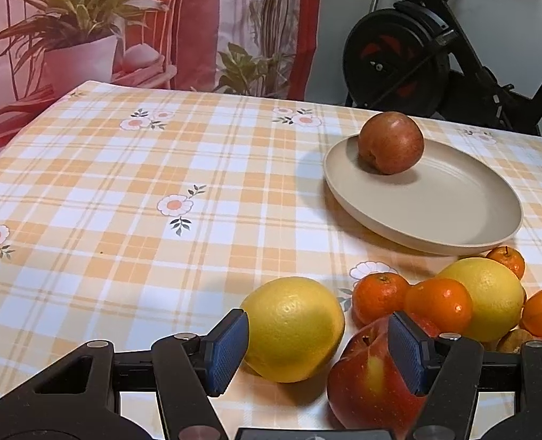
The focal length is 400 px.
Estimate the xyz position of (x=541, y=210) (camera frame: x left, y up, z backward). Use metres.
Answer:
(-0.305, 0.012, -0.377)

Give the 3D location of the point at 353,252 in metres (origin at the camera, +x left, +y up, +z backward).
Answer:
(-0.064, -0.026, -0.307)

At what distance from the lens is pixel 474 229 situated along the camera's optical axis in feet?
1.09

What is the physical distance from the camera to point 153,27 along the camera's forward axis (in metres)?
0.66

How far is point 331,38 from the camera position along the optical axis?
153.9cm

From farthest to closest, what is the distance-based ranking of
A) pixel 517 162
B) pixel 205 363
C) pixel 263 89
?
1. pixel 263 89
2. pixel 517 162
3. pixel 205 363

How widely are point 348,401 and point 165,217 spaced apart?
0.22 meters

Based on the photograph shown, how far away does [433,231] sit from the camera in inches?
12.90

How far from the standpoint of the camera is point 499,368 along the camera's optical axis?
0.280 ft

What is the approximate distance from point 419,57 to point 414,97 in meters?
0.16

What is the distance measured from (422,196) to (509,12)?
134.1cm

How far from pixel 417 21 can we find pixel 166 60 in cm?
95.1

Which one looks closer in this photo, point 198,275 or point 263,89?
point 198,275

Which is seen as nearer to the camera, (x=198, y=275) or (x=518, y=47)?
(x=198, y=275)

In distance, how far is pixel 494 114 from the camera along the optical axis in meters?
1.11

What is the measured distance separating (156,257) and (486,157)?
16.70 inches

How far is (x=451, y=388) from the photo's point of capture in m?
0.07

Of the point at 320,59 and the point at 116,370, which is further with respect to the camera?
the point at 320,59

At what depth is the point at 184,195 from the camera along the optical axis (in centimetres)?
35.0

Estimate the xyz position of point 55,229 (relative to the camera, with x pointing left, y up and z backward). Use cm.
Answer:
(18.3, -0.8, -30.1)

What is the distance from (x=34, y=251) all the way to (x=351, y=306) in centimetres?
24.8

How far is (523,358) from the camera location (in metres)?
0.08

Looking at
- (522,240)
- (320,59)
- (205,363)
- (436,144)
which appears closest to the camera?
(205,363)
